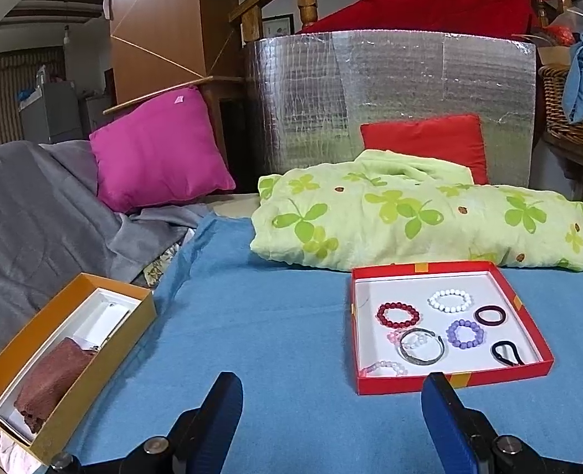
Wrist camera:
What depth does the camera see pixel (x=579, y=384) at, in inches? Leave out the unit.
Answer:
11.6
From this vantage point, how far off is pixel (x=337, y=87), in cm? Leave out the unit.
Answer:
109.7
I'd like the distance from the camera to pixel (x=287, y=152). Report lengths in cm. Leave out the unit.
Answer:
124.8
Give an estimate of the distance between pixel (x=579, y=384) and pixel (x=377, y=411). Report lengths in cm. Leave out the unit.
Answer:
28.5
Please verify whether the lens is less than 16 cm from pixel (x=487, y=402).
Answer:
No.
